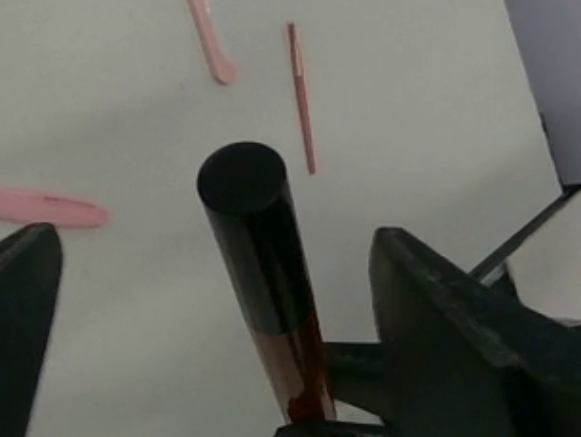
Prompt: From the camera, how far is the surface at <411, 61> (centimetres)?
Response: 59.6

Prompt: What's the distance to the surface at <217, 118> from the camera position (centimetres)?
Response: 45.5

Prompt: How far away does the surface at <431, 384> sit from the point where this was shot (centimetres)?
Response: 10.6

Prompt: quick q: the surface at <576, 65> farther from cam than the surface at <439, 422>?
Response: yes

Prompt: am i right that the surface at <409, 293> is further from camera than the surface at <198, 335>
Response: no

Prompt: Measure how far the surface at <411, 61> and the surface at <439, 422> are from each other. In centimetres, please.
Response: 52.2

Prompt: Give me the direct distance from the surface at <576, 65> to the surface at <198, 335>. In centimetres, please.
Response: 51.6

